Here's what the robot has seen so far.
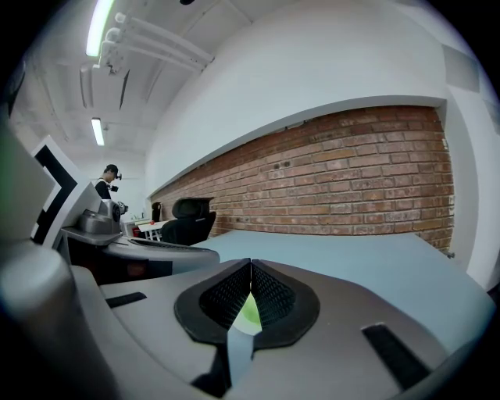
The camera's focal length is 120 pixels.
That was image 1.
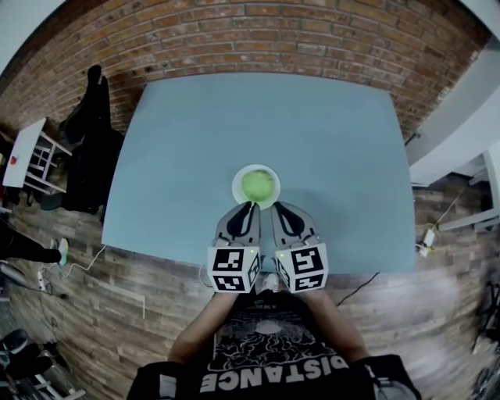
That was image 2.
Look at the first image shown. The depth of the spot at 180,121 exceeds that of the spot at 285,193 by 0.57 metres.
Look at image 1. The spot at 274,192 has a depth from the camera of 0.75 metres.
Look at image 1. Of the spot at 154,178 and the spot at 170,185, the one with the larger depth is the spot at 154,178.
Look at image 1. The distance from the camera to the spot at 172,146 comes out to 1.41 metres.
